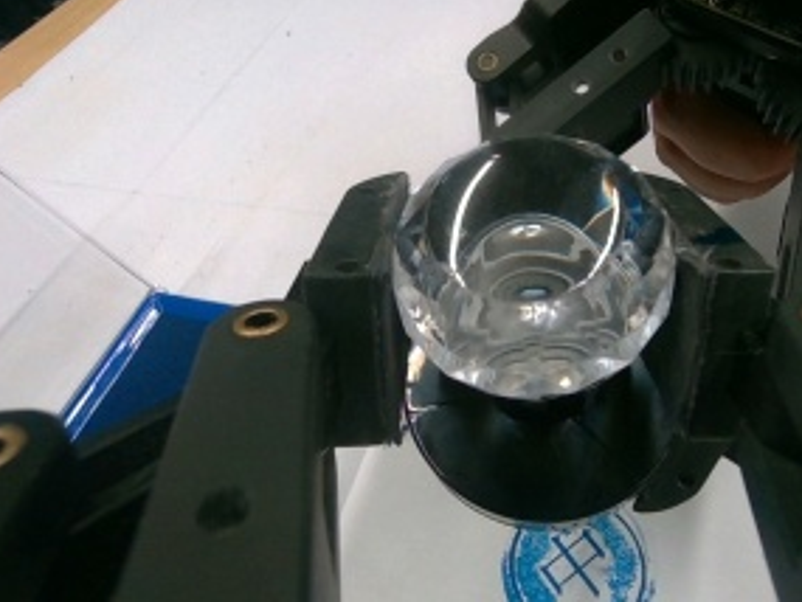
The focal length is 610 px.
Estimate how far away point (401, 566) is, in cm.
18.4
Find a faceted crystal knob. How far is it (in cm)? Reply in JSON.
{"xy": [533, 240], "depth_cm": 9.3}
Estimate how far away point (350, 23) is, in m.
0.401
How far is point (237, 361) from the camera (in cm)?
7.0
